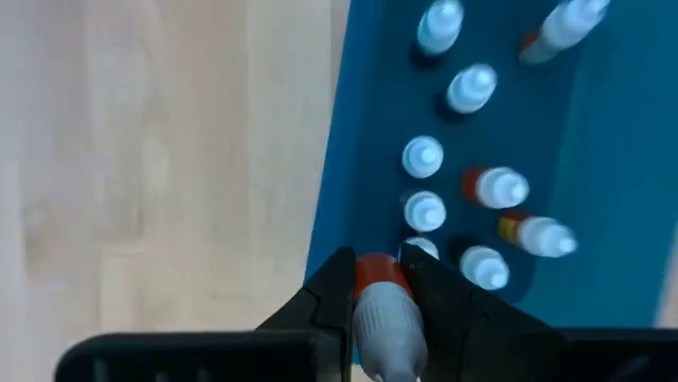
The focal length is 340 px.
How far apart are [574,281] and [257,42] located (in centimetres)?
22.3

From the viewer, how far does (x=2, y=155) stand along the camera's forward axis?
0.713 feet

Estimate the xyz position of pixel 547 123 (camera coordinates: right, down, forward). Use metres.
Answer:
(0.112, -0.038, 0.185)

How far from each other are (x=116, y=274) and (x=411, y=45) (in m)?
0.232

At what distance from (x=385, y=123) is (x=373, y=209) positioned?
0.159ft

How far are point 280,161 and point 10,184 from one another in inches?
7.17

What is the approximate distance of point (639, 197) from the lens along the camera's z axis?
0.183m

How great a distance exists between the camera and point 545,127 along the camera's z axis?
185 mm

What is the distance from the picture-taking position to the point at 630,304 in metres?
0.187

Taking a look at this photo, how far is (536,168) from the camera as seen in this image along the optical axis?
187mm

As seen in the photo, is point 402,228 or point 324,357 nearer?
point 324,357

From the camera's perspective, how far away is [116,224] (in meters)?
0.218

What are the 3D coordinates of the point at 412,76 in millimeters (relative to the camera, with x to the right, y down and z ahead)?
(39, -65, 189)

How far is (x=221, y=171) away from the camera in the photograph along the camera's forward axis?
0.205 m

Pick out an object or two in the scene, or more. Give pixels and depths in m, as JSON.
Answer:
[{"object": "white cap", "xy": [389, 319], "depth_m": 0.071}]

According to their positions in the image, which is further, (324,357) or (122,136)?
(122,136)

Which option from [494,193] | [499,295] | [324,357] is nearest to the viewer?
[324,357]

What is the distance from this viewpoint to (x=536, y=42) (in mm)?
165
